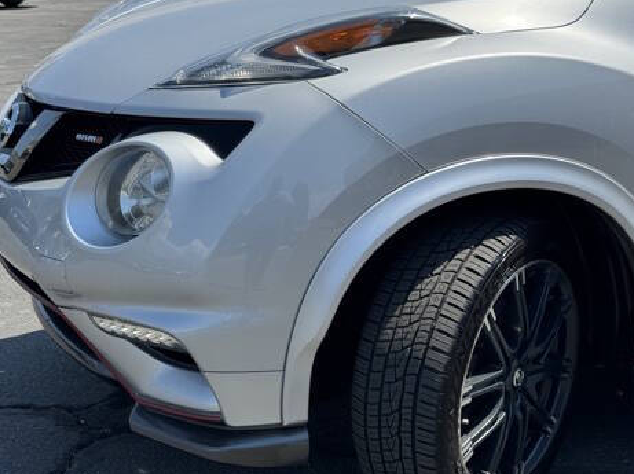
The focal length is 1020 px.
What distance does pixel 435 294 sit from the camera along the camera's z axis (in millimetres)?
2342

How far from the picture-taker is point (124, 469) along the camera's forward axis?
119 inches

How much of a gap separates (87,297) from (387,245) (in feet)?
2.33

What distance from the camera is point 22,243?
2511 mm

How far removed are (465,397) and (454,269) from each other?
13.4 inches

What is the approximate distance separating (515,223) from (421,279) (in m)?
0.30

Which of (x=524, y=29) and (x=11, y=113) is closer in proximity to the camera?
(x=524, y=29)

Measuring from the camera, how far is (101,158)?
2.38 m

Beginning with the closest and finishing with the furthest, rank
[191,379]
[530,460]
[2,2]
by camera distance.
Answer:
1. [191,379]
2. [530,460]
3. [2,2]

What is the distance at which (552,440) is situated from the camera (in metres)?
2.80

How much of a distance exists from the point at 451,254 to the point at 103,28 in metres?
1.35

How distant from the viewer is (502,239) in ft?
7.99

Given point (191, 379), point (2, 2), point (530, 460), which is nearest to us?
point (191, 379)

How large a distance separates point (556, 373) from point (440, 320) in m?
0.59

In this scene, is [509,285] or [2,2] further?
[2,2]

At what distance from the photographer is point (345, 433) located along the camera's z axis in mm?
2707

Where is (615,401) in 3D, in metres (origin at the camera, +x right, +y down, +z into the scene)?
(0.93, 0.51, 3.18)

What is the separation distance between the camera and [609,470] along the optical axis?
3.00m

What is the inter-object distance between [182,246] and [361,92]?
1.69ft

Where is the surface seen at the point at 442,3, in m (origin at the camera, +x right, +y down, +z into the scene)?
(0.31, -0.58, 2.55)

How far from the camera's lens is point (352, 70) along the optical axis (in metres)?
2.29

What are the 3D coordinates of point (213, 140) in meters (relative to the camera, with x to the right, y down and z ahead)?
(-0.23, -0.22, 2.30)

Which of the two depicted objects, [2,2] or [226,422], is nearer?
[226,422]
